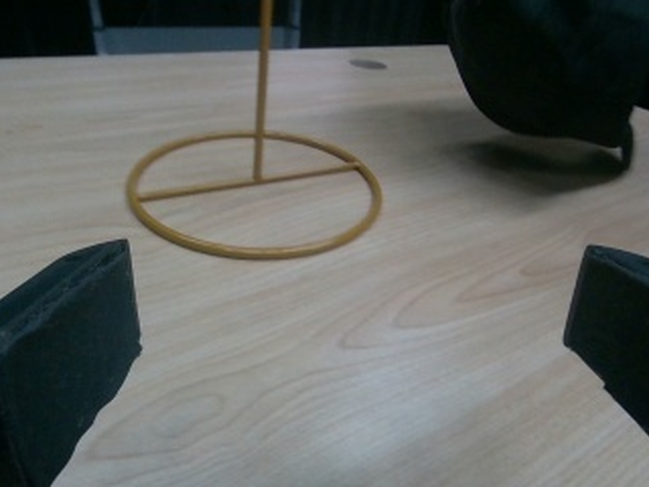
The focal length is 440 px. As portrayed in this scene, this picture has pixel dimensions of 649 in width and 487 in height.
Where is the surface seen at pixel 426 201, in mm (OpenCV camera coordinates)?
(67, -27, 294)

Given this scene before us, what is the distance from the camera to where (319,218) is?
26.1 centimetres

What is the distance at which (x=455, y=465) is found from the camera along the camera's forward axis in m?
0.147

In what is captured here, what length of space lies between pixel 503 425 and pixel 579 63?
22.5 centimetres

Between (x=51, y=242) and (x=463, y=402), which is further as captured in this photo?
(x=51, y=242)

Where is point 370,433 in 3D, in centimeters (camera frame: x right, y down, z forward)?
(1.6, 6.6, 15.4)

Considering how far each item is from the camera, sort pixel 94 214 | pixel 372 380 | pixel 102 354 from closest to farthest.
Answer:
pixel 102 354, pixel 372 380, pixel 94 214

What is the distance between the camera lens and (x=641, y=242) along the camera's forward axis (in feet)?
0.927

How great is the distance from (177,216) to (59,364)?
0.192 m

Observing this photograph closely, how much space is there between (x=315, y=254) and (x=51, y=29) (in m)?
1.735

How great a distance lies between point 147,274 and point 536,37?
261mm

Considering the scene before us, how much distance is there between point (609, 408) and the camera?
0.174 m

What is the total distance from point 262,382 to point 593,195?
29.0 cm

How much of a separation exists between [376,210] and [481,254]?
2.60 inches

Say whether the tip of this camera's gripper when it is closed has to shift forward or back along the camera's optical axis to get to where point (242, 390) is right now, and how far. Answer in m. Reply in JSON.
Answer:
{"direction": "forward", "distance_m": 0.047}

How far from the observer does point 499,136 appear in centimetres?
41.2

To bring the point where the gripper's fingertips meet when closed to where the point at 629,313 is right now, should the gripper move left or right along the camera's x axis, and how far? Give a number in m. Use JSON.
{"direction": "right", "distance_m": 0.048}

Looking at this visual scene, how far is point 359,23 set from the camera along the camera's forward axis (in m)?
2.427

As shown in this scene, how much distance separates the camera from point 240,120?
37.6cm

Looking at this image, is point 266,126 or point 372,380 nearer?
point 372,380

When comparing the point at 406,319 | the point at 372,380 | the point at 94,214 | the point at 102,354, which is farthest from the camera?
the point at 94,214

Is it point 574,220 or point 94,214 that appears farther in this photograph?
point 574,220

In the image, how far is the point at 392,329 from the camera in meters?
0.195

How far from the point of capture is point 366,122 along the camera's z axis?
0.405 m

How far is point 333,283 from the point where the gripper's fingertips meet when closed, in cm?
10.3

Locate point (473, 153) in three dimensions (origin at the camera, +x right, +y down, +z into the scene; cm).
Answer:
(12.5, -7.6, 37.4)

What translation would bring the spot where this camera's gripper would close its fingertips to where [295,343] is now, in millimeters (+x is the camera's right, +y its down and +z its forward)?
(-18, 34, 68)
